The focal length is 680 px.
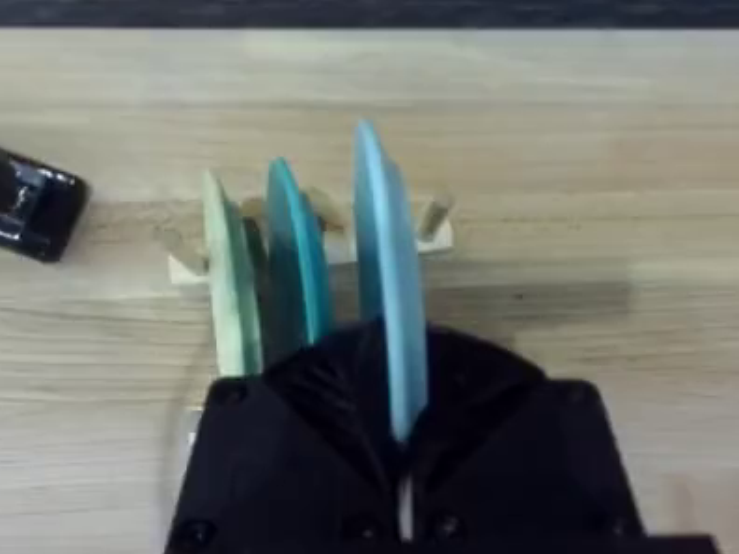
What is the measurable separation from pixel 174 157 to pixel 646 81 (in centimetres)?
23.9

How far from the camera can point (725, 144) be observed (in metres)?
0.342

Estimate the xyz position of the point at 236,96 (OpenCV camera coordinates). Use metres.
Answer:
(-0.064, -0.087, 0.333)

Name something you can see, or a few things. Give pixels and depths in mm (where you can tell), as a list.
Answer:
- teal plate (295, 260)
- pale cream-yellow plate (234, 282)
- light blue plate (387, 243)
- dish rack (433, 228): 305 mm

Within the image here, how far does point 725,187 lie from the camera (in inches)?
13.31

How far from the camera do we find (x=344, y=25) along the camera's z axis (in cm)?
126.4

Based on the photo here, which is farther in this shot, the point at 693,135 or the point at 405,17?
the point at 405,17

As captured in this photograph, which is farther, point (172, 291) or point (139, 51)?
point (139, 51)

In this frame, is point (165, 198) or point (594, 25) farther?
point (594, 25)

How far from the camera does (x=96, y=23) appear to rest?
1.244 metres

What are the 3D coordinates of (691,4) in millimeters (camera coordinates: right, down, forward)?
(626, -530, 1311)

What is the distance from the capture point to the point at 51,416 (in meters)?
0.302

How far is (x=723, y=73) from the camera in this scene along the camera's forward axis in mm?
350

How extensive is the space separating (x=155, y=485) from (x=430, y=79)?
0.230 metres

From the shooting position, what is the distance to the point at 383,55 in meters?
0.342

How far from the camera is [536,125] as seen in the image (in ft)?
1.112

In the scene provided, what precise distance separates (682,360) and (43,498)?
295 millimetres

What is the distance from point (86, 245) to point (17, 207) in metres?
0.032
